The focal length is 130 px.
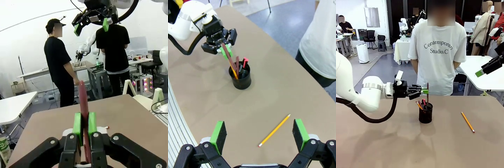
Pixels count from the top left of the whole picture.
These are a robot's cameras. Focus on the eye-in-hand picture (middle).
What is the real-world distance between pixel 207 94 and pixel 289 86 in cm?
37.1

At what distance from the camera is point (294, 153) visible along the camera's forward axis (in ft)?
1.410

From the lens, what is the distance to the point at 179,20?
416 millimetres

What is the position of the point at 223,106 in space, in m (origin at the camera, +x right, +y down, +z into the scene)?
(-0.122, 0.094, 0.526)

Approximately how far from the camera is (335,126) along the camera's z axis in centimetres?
46.1

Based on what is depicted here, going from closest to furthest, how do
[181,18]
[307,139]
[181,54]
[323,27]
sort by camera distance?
[307,139] < [181,18] < [323,27] < [181,54]

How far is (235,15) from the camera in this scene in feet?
2.593

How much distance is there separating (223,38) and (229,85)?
22.9 centimetres

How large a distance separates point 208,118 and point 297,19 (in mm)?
2486

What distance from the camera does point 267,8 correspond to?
237.5 cm

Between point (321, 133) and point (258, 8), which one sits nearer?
point (321, 133)

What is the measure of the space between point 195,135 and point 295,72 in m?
0.533

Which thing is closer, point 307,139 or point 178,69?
point 307,139

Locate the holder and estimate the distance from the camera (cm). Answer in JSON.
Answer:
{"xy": [240, 78], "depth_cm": 52.0}

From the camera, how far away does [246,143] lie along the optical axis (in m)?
0.458

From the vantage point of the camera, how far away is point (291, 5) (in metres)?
2.452

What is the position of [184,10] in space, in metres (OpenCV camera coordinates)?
(-0.267, -0.293, 0.392)

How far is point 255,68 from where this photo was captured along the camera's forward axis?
59.9cm
